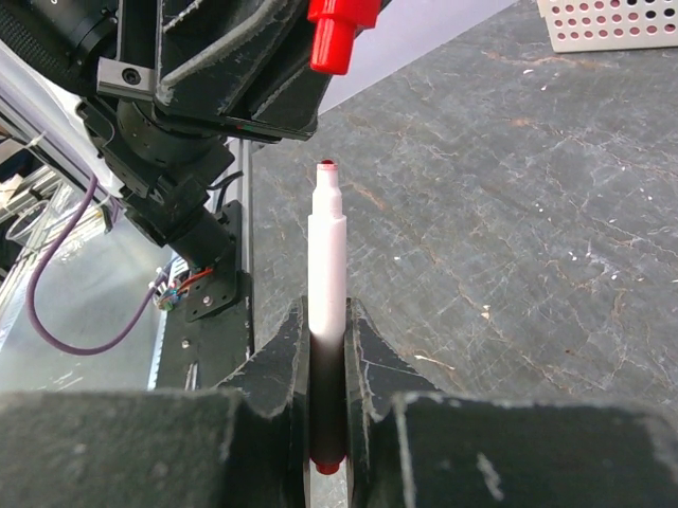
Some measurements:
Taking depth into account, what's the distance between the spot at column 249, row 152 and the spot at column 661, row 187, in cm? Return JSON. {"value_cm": 57.3}
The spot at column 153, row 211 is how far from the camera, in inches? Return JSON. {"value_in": 18.5}
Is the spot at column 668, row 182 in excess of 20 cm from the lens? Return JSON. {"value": true}
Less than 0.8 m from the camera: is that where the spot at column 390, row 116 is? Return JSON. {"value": true}
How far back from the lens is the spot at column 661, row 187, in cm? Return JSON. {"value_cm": 34.9}
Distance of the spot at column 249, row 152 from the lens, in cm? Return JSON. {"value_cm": 74.9}
